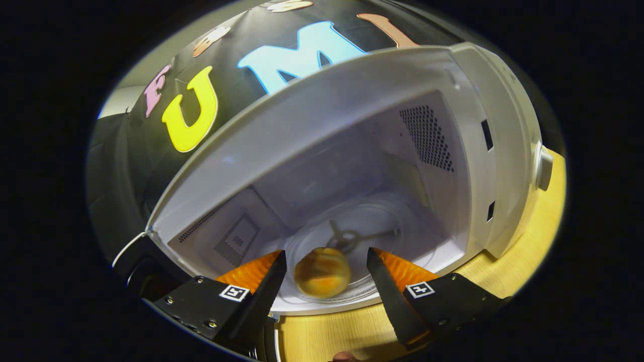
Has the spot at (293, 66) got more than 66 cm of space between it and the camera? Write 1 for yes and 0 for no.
0
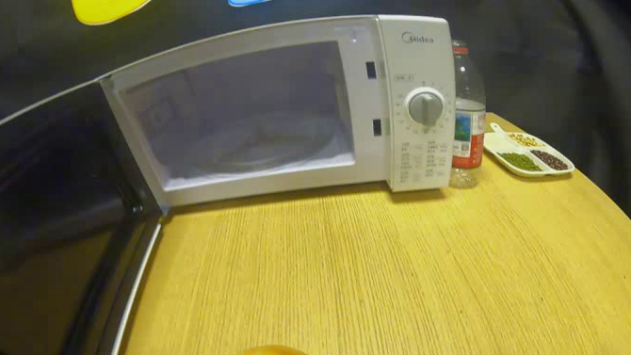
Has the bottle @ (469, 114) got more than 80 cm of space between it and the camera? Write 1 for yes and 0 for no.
0
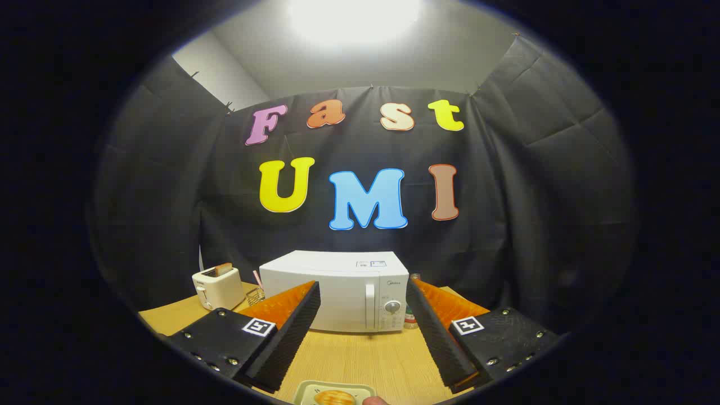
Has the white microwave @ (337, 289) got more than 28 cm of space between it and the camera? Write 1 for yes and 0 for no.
1
